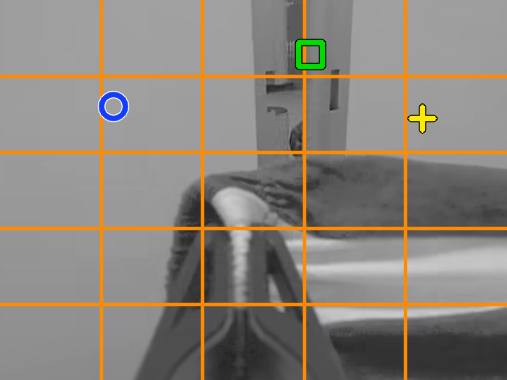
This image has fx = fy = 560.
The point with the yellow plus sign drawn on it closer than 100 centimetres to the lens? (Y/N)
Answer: Y.
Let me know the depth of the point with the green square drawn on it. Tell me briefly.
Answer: Around 48.6 centimetres.
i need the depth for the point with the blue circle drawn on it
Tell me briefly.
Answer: Close to 45.6 centimetres.
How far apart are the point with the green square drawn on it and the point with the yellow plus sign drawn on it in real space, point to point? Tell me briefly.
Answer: It comes to 12.9 centimetres.
